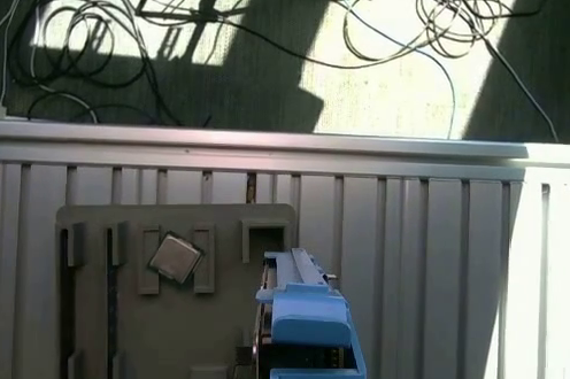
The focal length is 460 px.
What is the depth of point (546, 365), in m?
0.43
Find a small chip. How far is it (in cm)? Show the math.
Pixel: (175, 258)
Edge pixels: (157, 248), (193, 269)
Size in the image = √((193 − 157)² + (269 − 248)²) = 42 px
Physical size ≈ 3.5 cm
Distance from the camera = focal length × physical size ÷ size in the image = 460 × 3.5 ÷ 42 = 38.3 cm
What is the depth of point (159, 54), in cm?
125.3
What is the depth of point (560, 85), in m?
1.32
